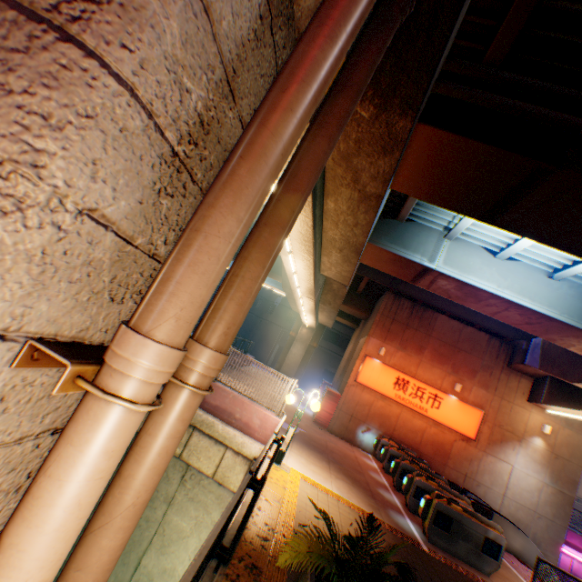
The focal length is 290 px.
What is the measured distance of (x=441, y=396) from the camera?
52.2 ft

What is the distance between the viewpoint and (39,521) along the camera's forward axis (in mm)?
832

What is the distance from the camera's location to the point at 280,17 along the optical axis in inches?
54.2

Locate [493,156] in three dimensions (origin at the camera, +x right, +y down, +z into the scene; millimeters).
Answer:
(3667, -2431, 5273)

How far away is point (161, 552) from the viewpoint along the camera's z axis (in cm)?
834

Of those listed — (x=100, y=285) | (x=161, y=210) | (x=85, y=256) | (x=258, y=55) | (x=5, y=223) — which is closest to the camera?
(x=5, y=223)

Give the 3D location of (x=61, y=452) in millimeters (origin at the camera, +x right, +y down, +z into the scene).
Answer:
(-687, 483, 871)

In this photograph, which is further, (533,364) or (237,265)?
(533,364)

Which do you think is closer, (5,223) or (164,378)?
(5,223)

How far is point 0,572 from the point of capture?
31.7 inches

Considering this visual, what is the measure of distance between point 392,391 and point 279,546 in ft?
42.2

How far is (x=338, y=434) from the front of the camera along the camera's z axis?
1608 centimetres

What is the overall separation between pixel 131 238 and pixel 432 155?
21.0 ft

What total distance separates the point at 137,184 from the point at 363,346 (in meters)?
17.2

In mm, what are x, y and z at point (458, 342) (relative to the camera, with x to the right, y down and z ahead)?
(9639, 2952, 16719)

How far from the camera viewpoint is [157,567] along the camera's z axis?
27.0ft

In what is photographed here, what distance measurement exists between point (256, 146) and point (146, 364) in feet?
2.78

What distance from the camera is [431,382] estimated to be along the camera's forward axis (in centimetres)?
1633

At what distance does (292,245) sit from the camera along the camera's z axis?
1012 centimetres

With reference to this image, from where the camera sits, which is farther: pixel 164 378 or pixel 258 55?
pixel 258 55

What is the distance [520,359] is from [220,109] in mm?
19443

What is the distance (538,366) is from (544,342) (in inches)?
50.9

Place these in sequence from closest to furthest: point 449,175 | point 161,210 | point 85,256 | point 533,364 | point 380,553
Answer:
point 85,256
point 161,210
point 380,553
point 449,175
point 533,364
